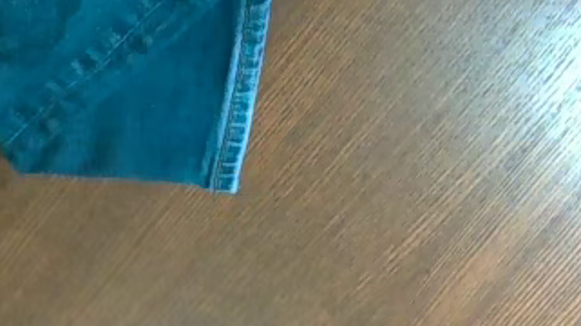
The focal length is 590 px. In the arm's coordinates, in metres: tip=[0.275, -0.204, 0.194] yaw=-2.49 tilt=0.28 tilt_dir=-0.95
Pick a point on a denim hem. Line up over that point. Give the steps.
Denim hem: pixel (238, 116)
Going straight down, the gripper lands at: (264, 98)
Error right in the image ≈ -0.012 m
Error up in the image ≈ -0.008 m
Image right, in the arm's axes = (cos(yaw), sin(yaw)) = (cos(-2.49), sin(-2.49)) = (-0.795, -0.606)
Image up, in the arm's axes = (-sin(yaw), cos(yaw)) = (0.606, -0.795)
Move = error right · image right + error up · image up = -0.012 · (-0.795, -0.606) + (-0.008) · (0.606, -0.795) = (0.005, 0.014) m
New position = tip + move = (0.275, -0.204) + (0.005, 0.014) = (0.280, -0.190) m
Distance to move = √(0.005² + 0.014²) = 0.015 m
Already lined up (within 0.02 m)? 0.015 < 0.02, so yes
